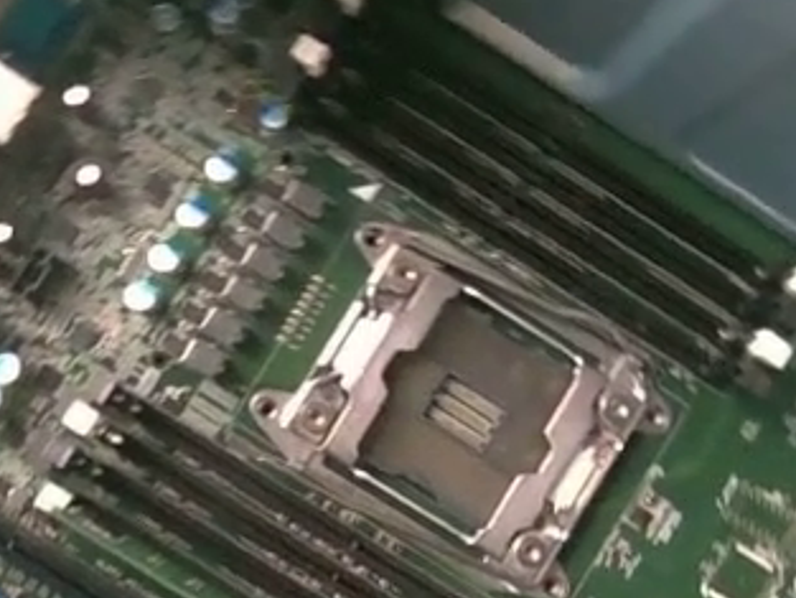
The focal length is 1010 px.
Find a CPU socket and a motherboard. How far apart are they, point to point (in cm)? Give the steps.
CPU socket: at (479, 426), depth ≈ 28.3 cm
Motherboard: at (349, 395), depth ≈ 27.5 cm
Offset in the image plane ≈ 3.8 cm
Depth offset = 28.3 - 27.5 = 0.8 cm
Total distance = √(offset in the image plane² + depth offset²) = √(3.8² + 0.8²) = 3.9 cm
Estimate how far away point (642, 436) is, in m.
0.286
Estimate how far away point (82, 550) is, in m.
0.280
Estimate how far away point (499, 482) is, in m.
0.281
